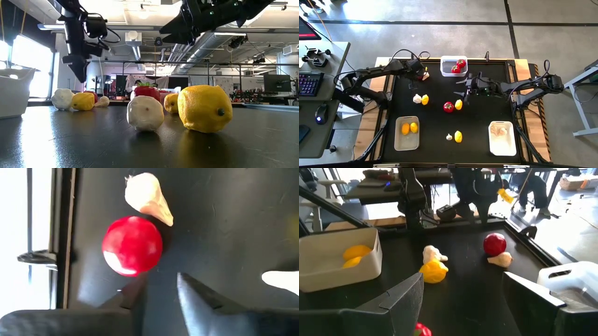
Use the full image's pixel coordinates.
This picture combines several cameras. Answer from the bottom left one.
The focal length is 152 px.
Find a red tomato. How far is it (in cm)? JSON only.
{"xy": [132, 246], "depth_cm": 13.9}
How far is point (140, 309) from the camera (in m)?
0.074
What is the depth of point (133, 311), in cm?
5.8
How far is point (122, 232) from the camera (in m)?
0.141
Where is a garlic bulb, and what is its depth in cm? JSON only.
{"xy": [149, 198], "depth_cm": 15.2}
